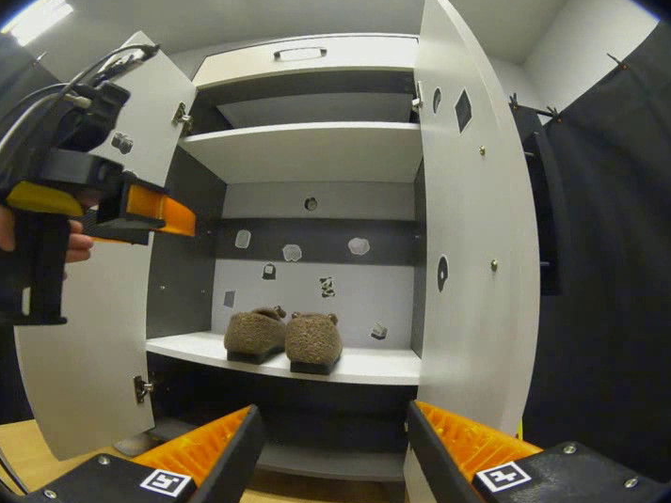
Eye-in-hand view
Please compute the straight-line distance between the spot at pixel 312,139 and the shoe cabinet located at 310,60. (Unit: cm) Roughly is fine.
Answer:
20cm
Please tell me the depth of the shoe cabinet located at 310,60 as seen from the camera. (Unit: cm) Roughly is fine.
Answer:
49cm
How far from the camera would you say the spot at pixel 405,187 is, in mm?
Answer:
767mm
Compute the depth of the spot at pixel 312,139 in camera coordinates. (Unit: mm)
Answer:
545mm
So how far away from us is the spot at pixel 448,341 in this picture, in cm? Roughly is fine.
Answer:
27cm
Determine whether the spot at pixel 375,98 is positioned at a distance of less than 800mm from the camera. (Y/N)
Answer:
Y
